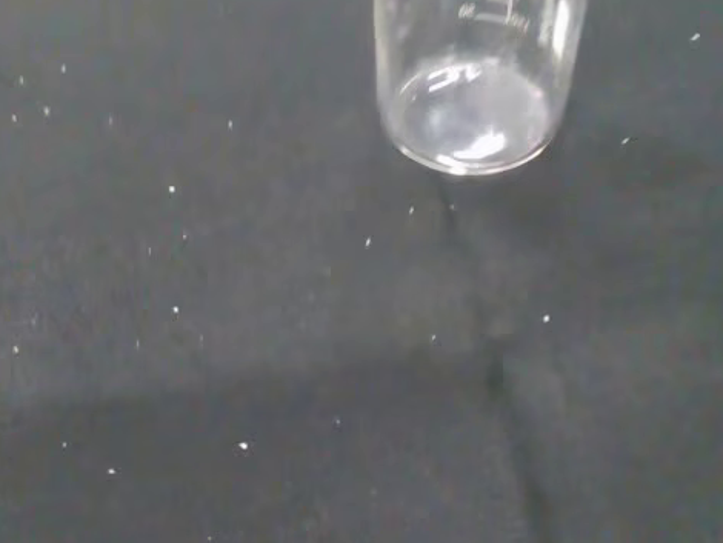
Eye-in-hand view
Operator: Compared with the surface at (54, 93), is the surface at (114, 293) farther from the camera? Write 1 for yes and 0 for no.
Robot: 0
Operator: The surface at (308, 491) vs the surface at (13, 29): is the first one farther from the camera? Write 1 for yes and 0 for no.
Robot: 0
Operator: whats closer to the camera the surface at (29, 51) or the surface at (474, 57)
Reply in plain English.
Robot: Closer: the surface at (474, 57)
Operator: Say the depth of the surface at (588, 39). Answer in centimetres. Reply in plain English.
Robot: Its depth is about 36.0 centimeters.
